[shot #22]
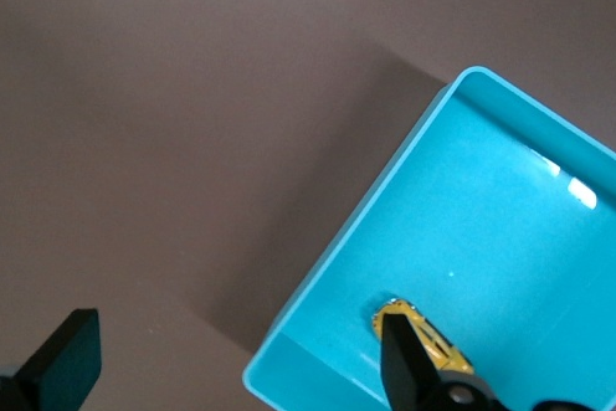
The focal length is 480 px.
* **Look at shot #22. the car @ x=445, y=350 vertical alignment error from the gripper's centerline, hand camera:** Down 165 mm.
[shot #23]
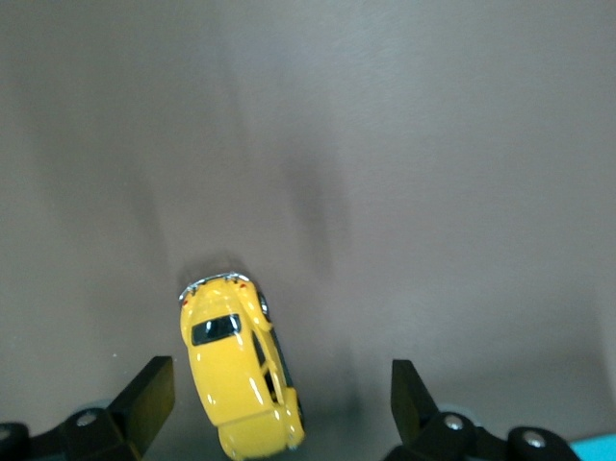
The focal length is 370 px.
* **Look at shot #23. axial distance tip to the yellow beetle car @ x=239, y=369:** 22 mm.
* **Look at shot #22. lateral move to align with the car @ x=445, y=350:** Right 173 mm.
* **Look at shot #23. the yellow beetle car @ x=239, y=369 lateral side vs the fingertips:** Left.
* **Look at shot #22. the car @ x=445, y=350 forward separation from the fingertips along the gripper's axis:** 270 mm.
